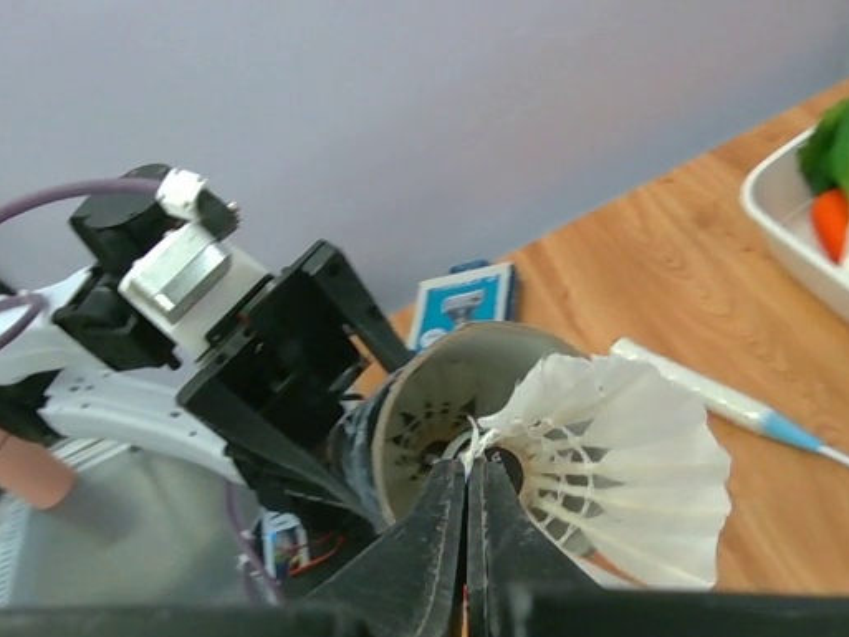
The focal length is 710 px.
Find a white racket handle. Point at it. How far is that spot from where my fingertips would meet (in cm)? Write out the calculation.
Where the fingertips would meet: pixel (439, 479), depth ≈ 14.9 cm
White racket handle: pixel (730, 404), depth ≈ 58.8 cm
Ahead = object depth - fingertip depth = 58.8 - 14.9 = 43.9 cm
Right of the fingertips ≈ 22.4 cm
Down from the fingertips ≈ -0.8 cm
Total distance = √(ahead² + right² + down²) = √(43.9² + 22.4² + (-0.8)²) = 49.3 cm
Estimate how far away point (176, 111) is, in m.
0.709
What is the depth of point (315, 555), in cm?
67.5
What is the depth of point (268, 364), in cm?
39.0
